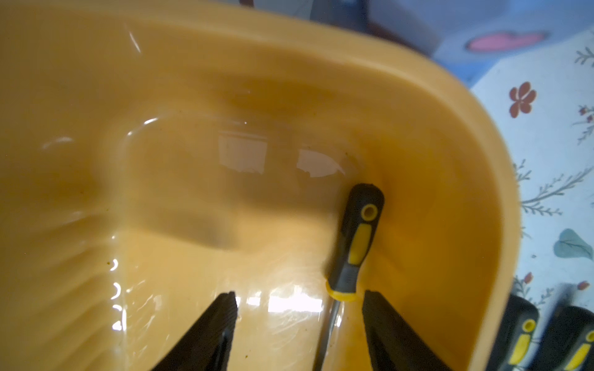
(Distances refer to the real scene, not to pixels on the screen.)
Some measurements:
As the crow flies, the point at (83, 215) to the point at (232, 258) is 6.8 cm.
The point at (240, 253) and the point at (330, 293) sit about 5.5 cm from each other.
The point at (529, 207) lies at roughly 12.6 cm from the camera.
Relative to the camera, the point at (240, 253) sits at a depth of 11.7 cm.
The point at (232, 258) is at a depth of 11.8 cm.
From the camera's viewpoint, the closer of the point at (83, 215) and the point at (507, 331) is the point at (83, 215).
